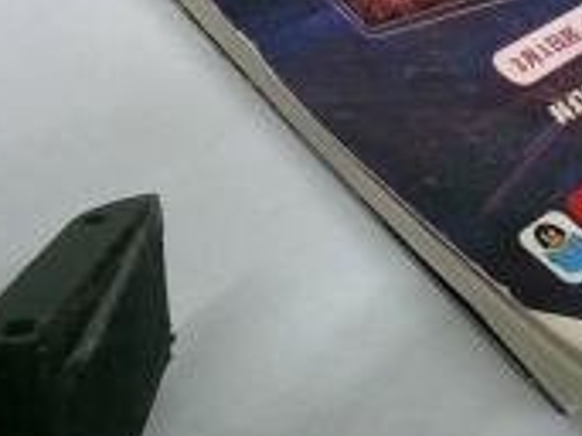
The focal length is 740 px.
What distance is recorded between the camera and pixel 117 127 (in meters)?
0.141

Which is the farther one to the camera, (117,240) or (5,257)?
(5,257)

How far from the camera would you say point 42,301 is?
0.070 m

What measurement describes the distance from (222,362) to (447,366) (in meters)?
0.037

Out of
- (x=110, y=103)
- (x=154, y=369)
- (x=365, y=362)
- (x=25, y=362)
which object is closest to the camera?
(x=25, y=362)

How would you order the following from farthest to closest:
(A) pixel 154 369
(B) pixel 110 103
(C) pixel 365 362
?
1. (B) pixel 110 103
2. (C) pixel 365 362
3. (A) pixel 154 369

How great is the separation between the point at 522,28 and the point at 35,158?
0.339 ft

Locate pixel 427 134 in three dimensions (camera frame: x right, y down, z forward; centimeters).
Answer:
(2.6, -1.6, 13.6)

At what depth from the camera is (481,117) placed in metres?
0.141

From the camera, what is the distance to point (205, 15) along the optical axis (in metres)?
0.152

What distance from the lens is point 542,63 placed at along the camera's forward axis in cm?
15.2

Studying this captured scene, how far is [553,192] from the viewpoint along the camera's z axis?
0.431 ft

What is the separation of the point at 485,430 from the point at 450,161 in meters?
0.047

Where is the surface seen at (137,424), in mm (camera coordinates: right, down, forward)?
(-17, 23, 86)

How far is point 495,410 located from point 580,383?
0.015m

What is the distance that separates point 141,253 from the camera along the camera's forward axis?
86 mm

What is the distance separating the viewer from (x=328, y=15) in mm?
152

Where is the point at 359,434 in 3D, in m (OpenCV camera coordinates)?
(0.011, 0.033, 0.114)

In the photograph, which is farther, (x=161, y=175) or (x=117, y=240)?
(x=161, y=175)

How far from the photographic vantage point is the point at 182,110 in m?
0.145

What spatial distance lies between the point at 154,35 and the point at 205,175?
3.7cm

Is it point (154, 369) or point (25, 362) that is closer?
point (25, 362)

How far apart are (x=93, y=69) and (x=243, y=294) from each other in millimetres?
57
